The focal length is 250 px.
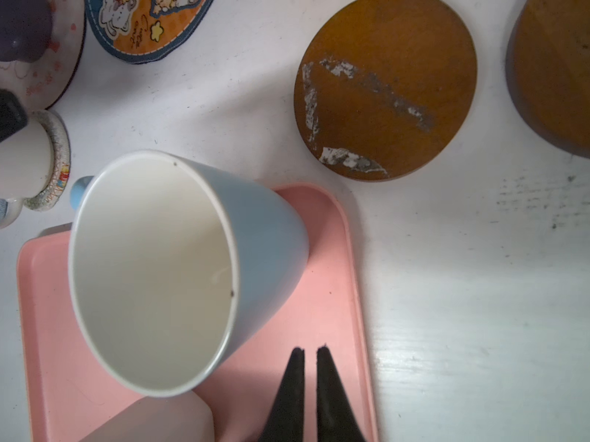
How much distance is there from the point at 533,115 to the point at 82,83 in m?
0.39

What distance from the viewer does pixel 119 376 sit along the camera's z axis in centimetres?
9.8

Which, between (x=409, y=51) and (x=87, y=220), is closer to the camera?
(x=87, y=220)

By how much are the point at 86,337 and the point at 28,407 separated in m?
0.32

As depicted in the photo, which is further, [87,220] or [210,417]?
[210,417]

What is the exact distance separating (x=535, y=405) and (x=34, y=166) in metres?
0.45

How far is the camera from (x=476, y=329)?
0.14 m

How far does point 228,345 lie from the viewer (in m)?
0.09

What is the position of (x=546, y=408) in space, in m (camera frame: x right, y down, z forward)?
(0.141, 0.098, 0.131)

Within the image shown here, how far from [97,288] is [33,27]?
0.33m

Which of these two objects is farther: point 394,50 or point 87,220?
point 394,50

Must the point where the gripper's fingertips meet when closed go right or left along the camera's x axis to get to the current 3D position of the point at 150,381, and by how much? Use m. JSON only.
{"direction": "left", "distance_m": 0.060}

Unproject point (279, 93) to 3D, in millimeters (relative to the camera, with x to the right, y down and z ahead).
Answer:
(-11, -90, 189)

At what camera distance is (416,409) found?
15.7 cm

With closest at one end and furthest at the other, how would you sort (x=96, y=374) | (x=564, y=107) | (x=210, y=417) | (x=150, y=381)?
1. (x=150, y=381)
2. (x=564, y=107)
3. (x=210, y=417)
4. (x=96, y=374)

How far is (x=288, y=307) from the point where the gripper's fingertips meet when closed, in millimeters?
91

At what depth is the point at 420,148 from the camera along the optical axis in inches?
5.61

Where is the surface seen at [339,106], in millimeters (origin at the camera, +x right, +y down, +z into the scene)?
(30, -70, 160)

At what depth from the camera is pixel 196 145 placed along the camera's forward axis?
0.22 metres

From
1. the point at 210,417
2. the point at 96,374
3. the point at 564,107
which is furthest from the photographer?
the point at 96,374

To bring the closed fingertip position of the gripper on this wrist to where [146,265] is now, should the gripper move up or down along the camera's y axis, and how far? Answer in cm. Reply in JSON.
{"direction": "up", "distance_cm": 2.9}

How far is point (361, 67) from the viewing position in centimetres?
15.4

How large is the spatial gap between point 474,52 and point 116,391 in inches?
15.39

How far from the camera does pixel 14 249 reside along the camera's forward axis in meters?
0.33

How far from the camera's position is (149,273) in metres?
0.13

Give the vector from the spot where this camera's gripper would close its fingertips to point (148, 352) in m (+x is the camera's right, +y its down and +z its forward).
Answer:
(-0.067, 0.002, 0.013)

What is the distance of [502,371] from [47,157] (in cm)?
42.9
